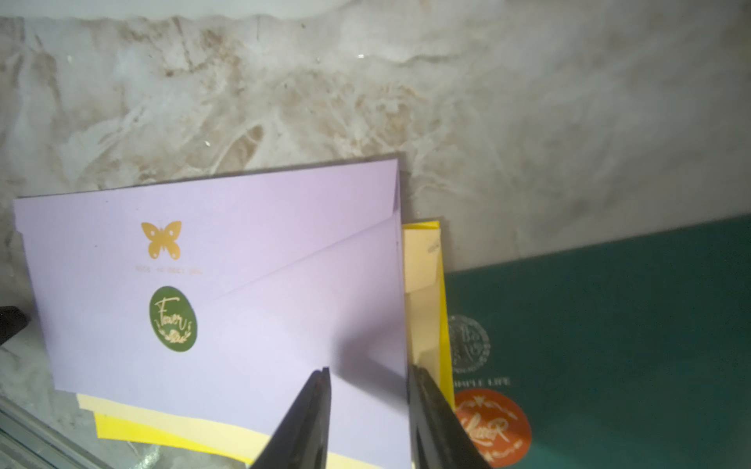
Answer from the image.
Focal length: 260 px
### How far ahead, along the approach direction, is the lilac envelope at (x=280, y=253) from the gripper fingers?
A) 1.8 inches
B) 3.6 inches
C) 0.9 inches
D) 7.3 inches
C

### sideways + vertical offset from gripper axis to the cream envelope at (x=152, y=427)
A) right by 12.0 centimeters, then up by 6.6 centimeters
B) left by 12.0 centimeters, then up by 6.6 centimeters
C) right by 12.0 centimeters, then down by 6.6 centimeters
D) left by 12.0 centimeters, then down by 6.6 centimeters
D

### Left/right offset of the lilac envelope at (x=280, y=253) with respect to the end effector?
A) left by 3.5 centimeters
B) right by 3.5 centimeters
A

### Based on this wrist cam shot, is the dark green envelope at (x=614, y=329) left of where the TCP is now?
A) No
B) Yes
A

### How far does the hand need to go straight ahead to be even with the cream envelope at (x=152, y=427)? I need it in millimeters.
21 millimeters

